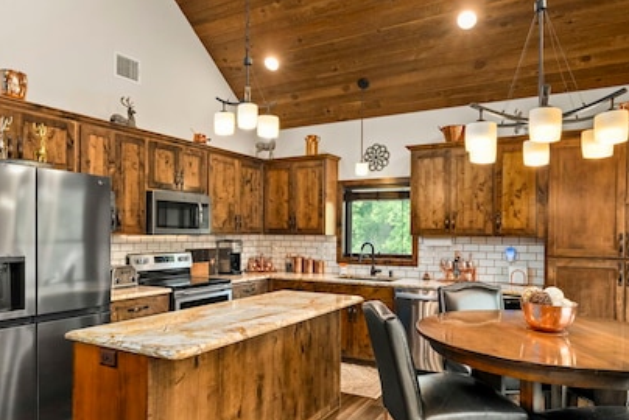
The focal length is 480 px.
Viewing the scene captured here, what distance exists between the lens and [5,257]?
2916mm

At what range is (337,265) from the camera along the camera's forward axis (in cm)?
601

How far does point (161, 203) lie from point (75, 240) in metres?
1.34

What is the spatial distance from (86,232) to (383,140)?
11.5 ft

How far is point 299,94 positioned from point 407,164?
1.53 meters

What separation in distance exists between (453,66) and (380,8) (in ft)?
3.12

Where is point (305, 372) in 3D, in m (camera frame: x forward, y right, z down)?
(3.33, -0.06, 1.15)

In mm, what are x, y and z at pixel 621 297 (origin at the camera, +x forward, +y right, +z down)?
(4125, 2664, 766)

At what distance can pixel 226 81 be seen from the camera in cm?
597

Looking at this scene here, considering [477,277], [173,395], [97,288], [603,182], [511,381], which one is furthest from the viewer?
[477,277]

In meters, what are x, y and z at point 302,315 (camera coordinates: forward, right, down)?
(2.76, -0.07, 0.61)

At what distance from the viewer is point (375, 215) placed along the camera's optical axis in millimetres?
5920

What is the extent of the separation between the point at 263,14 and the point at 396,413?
418 cm

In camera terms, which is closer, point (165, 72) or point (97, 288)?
point (97, 288)

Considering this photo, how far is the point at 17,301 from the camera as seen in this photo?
3.00 meters

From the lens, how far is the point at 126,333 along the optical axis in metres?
2.21

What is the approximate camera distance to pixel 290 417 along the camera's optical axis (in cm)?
314

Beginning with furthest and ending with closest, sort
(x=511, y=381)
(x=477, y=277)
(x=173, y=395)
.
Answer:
1. (x=477, y=277)
2. (x=511, y=381)
3. (x=173, y=395)

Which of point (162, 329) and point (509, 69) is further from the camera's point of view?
point (509, 69)

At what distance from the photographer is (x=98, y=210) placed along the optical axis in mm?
3498

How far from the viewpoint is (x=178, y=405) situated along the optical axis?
7.32 feet

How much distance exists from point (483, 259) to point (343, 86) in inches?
97.2

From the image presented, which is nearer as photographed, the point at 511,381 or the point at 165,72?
the point at 511,381
